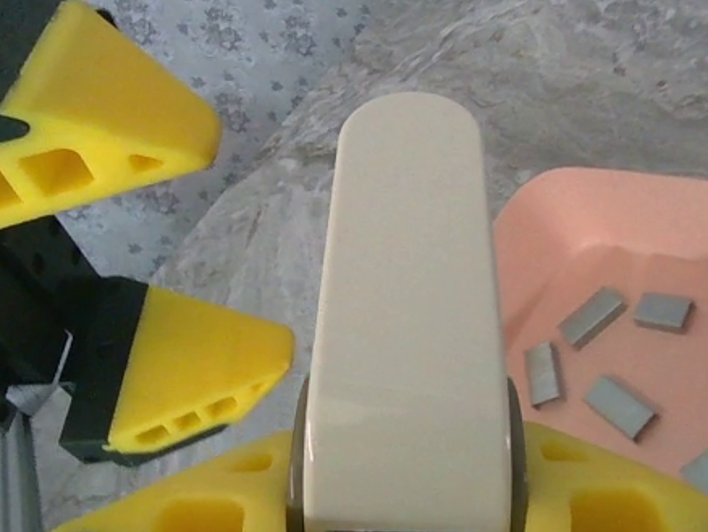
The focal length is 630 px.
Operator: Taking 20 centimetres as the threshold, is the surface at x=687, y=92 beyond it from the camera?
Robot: yes
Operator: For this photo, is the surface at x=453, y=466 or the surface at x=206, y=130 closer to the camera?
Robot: the surface at x=453, y=466
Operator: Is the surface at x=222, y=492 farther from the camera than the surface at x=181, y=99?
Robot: no
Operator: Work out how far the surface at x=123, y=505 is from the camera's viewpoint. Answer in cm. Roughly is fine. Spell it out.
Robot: eight centimetres
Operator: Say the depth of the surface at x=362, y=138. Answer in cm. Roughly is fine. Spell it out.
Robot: nine centimetres
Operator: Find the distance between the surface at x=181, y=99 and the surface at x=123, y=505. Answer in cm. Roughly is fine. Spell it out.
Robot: eight centimetres
